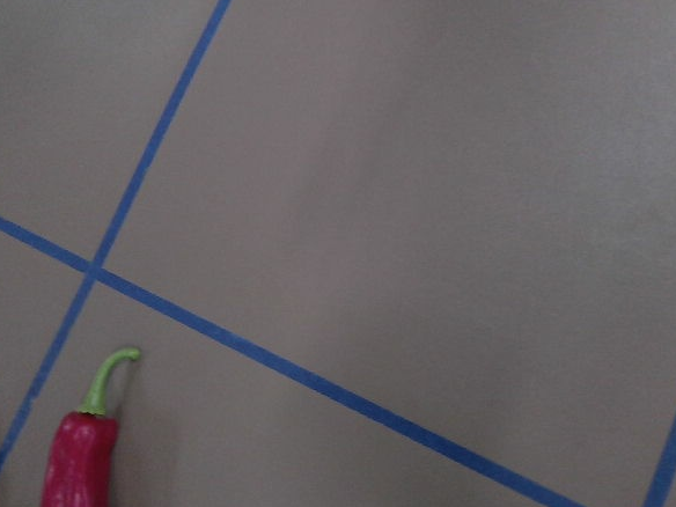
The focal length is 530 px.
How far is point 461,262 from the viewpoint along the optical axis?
0.354 meters

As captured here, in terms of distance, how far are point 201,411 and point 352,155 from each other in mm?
207

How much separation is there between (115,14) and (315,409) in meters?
0.360

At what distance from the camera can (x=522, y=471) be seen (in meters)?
0.322

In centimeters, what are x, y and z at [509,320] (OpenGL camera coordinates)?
(11.0, -4.2, -34.1)

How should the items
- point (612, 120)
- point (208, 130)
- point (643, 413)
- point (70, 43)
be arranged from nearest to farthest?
point (643, 413)
point (612, 120)
point (208, 130)
point (70, 43)

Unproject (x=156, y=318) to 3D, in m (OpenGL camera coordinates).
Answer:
(-0.131, -0.047, -0.386)

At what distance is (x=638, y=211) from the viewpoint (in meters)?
0.339

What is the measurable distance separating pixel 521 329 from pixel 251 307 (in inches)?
7.12

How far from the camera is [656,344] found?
322 millimetres

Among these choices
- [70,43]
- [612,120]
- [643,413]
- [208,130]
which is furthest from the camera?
[70,43]

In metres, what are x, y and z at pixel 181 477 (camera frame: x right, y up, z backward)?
(-0.106, -0.152, -0.361)

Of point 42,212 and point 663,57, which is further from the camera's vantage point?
point 42,212

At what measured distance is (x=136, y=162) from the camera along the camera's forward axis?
1.360 ft

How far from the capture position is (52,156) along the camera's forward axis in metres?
0.430

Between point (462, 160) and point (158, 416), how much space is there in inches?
10.87

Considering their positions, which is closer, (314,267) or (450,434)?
(450,434)

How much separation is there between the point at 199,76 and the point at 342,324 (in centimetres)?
22.4

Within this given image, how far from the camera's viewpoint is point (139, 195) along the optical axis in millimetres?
409

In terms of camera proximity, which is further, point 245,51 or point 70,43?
point 70,43

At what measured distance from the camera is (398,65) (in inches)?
15.31

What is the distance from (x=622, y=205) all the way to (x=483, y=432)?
16.9 cm

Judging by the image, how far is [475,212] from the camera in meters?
0.358
